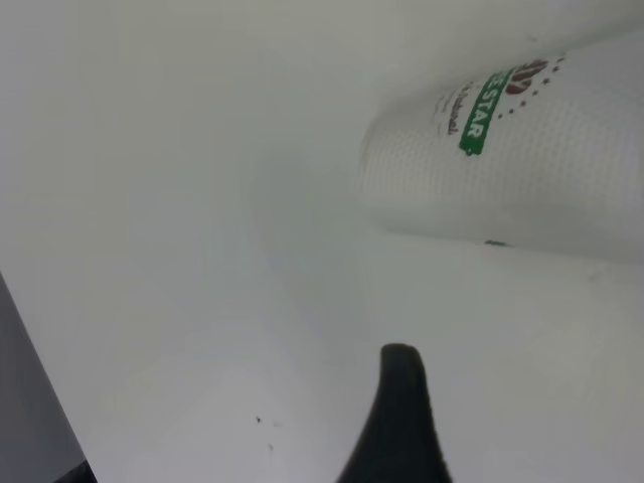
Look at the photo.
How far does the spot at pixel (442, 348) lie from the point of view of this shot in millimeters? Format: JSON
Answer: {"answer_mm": 345}
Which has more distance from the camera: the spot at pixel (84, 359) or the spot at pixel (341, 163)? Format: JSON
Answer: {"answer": "spot at pixel (84, 359)"}
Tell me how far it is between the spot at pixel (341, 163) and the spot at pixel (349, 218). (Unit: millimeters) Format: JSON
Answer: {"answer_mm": 32}
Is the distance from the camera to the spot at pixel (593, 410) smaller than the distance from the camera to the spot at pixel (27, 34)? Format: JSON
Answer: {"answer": true}
